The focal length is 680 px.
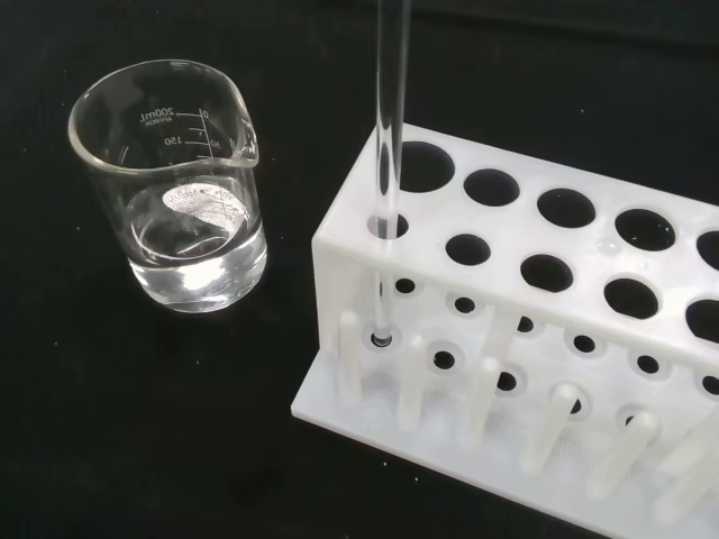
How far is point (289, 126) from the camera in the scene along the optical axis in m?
0.408

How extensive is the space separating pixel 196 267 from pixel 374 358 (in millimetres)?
89

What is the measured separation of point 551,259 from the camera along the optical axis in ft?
0.804

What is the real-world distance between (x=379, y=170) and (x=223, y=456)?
142 millimetres

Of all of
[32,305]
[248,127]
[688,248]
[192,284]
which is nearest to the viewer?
[688,248]

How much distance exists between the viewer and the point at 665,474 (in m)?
0.277

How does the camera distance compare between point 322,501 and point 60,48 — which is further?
point 60,48

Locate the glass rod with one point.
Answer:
(389, 168)

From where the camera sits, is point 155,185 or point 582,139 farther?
point 582,139

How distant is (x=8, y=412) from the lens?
30.0cm

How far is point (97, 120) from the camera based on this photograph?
0.281m

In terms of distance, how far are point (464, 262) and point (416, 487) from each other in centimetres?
9.9

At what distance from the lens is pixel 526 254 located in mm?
242

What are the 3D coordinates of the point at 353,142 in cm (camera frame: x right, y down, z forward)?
(-0.6, -7.5, 40.0)

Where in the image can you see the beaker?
(181,197)

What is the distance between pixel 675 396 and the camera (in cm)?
30.2

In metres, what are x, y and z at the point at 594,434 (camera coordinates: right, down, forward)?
(0.097, 0.069, 0.291)

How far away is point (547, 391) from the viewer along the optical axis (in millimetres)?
302

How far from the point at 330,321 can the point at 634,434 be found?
12.2 centimetres
